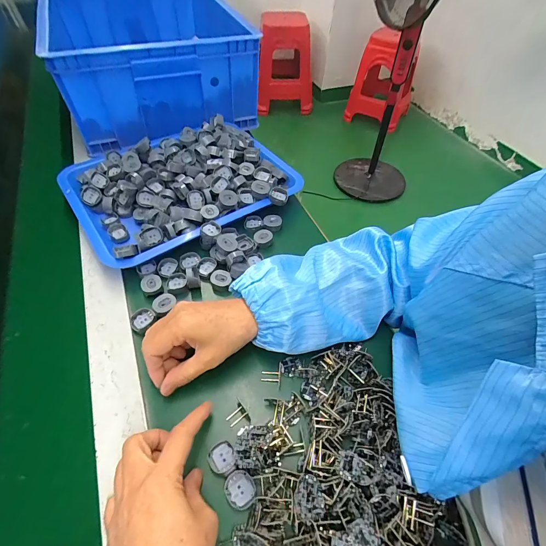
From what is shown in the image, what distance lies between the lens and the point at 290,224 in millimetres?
502

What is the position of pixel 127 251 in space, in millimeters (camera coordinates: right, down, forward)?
(-186, -28, 400)

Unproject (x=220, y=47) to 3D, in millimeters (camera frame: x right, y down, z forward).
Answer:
(-89, -384, 534)

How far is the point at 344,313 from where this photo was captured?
1.204ft

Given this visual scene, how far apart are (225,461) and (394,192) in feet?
5.477

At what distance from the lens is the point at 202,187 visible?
479mm

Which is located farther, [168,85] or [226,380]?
[168,85]

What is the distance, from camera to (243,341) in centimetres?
32.0

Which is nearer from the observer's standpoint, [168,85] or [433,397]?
[433,397]

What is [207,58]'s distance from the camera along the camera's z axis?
0.537 m

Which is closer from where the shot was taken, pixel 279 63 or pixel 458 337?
pixel 458 337

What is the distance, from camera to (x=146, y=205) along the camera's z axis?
1.578 ft

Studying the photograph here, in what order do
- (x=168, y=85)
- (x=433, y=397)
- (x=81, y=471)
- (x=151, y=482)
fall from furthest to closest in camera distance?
(x=168, y=85) > (x=81, y=471) > (x=433, y=397) > (x=151, y=482)

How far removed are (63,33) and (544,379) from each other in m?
1.044

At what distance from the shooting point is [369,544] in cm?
24.0

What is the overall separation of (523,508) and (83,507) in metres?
0.376

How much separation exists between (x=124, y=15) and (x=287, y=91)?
1375 millimetres

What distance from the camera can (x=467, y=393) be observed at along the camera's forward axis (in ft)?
0.875

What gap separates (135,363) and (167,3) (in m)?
0.900

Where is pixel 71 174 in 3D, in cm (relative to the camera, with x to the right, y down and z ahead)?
(-31.8, -15.5, 49.5)

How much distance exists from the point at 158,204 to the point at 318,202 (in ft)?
4.189

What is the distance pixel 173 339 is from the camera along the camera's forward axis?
0.300 metres

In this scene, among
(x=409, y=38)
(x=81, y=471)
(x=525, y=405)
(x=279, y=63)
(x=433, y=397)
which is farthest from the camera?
(x=279, y=63)
